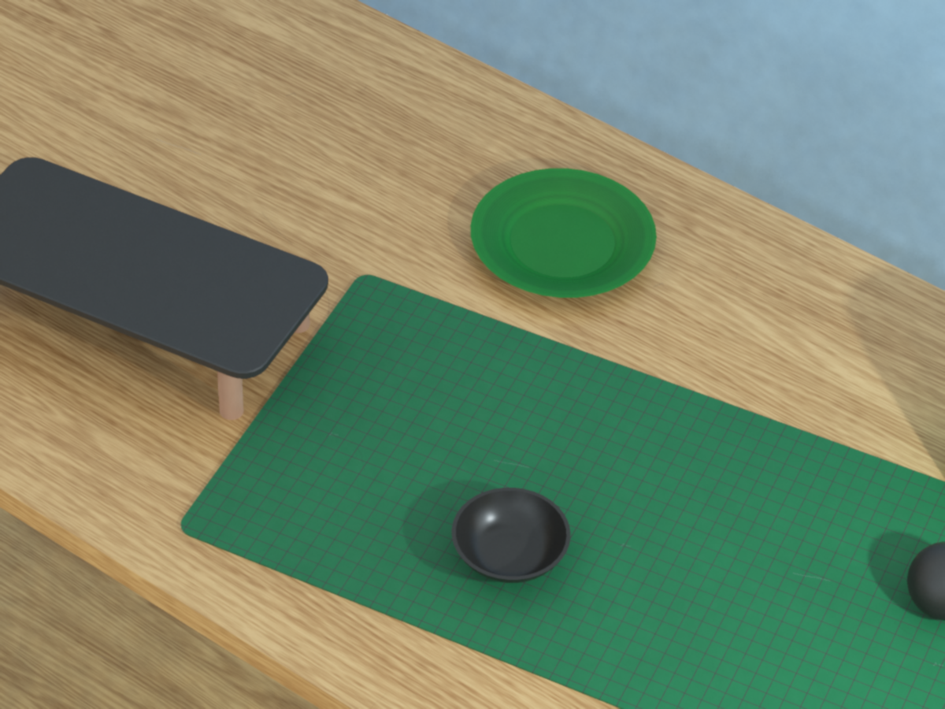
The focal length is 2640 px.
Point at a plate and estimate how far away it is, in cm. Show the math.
Location: (563, 232)
Opposite edges: (471, 232), (655, 232)
Size in pixels = 655 - 471 = 184 px
Actual size ≈ 15.1 cm
Depth = focal length * actual size / size in pixels = 2640 * 15.1 / 184 = 216.7 cm
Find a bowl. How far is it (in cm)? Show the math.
Location: (510, 534)
Opposite edges: (452, 535), (570, 535)
Size in pixels = 570 - 452 = 118 px
Actual size ≈ 8.6 cm
Depth = focal length * actual size / size in pixels = 2640 * 8.6 / 118 = 192.4 cm
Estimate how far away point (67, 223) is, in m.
2.08
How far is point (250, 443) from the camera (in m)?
2.01
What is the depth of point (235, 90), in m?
2.29
